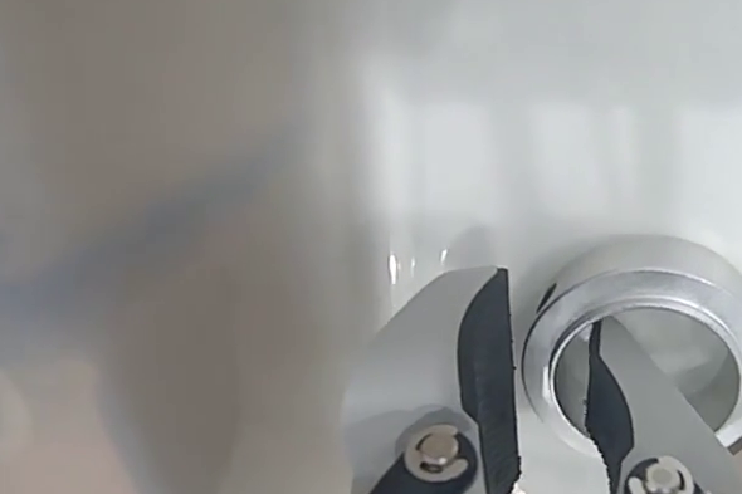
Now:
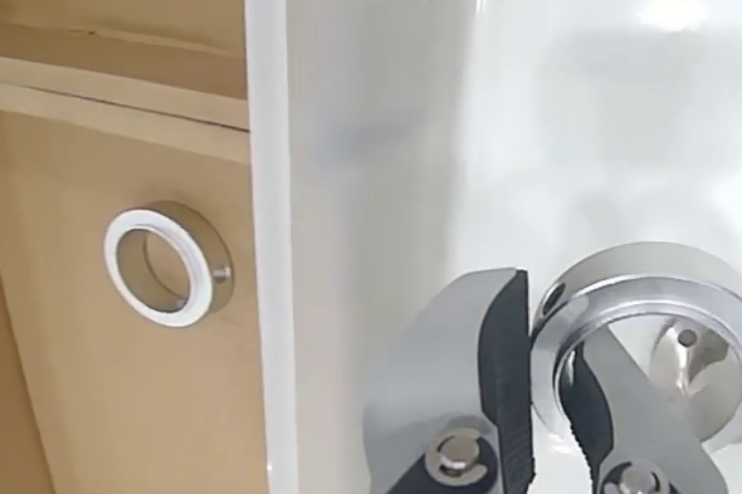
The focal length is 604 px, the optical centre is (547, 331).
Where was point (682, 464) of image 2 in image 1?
moved
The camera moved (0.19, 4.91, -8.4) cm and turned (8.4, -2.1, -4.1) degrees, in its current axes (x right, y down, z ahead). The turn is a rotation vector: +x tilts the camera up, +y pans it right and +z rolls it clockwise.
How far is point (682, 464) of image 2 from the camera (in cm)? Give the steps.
Match in image 1: it moved, so can't triangulate
Estimated depth ≈ 9.8 cm
